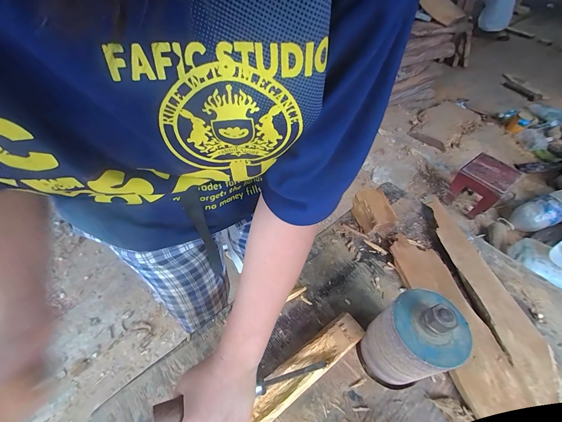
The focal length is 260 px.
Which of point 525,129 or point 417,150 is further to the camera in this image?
point 525,129

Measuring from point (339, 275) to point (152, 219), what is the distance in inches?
14.95

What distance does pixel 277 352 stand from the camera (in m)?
0.449

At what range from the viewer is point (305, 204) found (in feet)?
0.825

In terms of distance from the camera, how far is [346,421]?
395 millimetres

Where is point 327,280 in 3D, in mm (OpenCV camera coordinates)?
(96, 145, 540)

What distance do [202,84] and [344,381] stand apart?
1.566 feet

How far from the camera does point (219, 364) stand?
30.6cm

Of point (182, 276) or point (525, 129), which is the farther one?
point (525, 129)

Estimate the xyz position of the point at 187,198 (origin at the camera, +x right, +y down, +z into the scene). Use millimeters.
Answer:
(-118, -15, 327)

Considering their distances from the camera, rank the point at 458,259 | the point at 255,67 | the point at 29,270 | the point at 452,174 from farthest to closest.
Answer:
the point at 452,174 → the point at 458,259 → the point at 29,270 → the point at 255,67

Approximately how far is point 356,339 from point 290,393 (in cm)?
13.7

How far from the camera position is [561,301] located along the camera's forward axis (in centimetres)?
54.9

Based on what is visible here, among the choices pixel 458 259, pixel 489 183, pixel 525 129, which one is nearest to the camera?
pixel 458 259

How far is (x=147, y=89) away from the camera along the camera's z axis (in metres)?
0.133

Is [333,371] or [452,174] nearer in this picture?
[333,371]

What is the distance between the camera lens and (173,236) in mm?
383

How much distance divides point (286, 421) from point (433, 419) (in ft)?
0.750

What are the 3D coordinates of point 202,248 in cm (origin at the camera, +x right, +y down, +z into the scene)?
(-14.6, 7.1, 48.3)

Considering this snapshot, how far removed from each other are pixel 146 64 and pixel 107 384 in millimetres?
1253

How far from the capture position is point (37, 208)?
29.5 cm

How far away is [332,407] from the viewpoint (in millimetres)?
405

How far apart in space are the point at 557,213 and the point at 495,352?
4.984 ft
